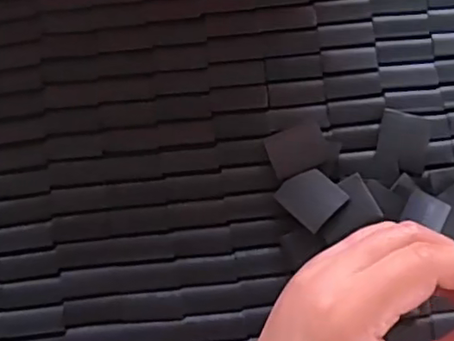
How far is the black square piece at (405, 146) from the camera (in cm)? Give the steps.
Edge pixels: (410, 114), (398, 171)
Physical size ≈ 3.1 cm
Apparent size = √((410 − 398)² + (171 − 114)²) = 58 px
Focal length ≈ 610 px
Distance from the camera = focal length × physical size ÷ apparent size = 610 × 3.1 ÷ 58 = 32.6 cm
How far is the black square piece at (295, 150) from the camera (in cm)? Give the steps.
Edge pixels: (270, 165), (328, 140)
Physical size ≈ 3.4 cm
Apparent size = √((328 − 270)² + (165 − 140)²) = 63 px
Distance from the camera = focal length × physical size ÷ apparent size = 610 × 3.4 ÷ 63 = 32.9 cm
